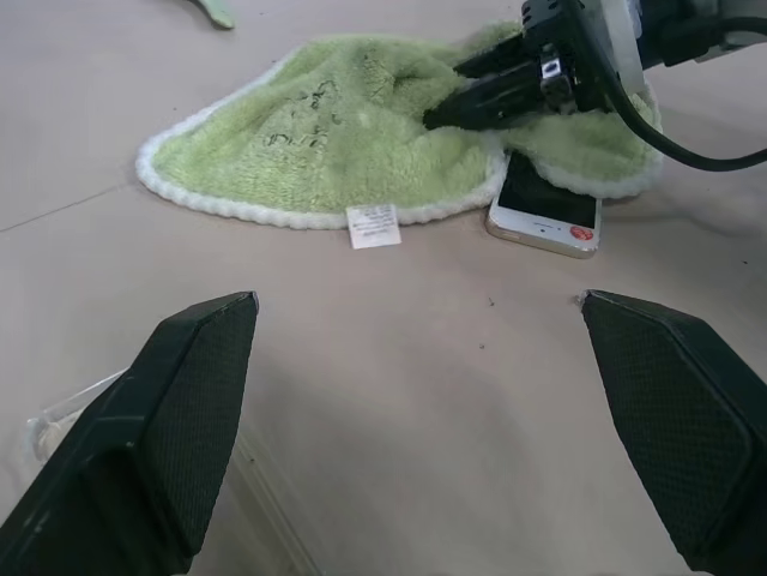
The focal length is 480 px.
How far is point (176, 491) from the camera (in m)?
0.06
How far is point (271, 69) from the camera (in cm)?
31.6
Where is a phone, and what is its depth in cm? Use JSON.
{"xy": [533, 213], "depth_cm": 24.0}
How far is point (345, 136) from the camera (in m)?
0.26
